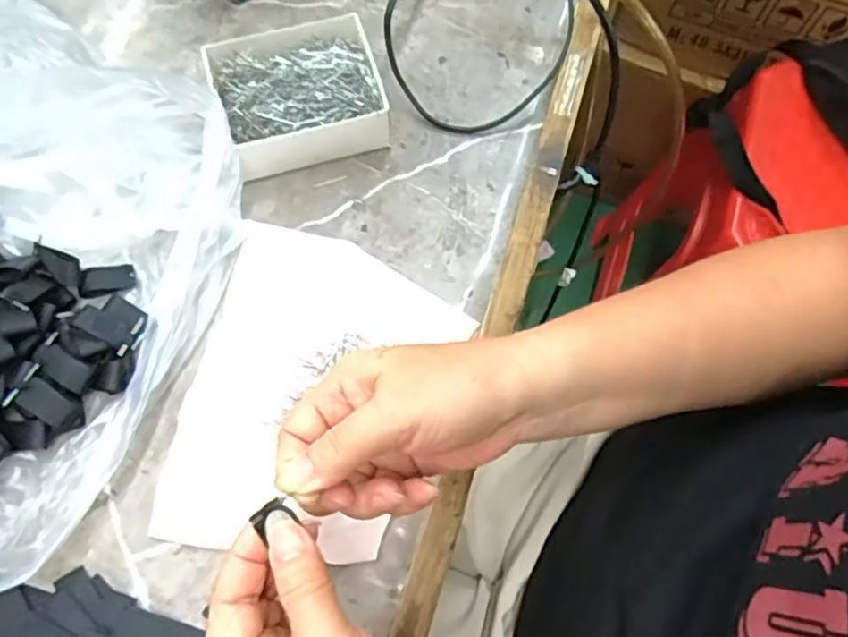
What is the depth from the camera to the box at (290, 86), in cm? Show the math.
Opposite edges: (225, 112), (379, 73)
True size across the line of sight ≈ 10.1 cm
Apparent size = sqrt((379 - 225)^2 + (112 - 73)^2) = 159 px
Focal length ≈ 660 px
Distance = focal length * true size / apparent size = 660 * 10.1 / 159 = 41.9 cm
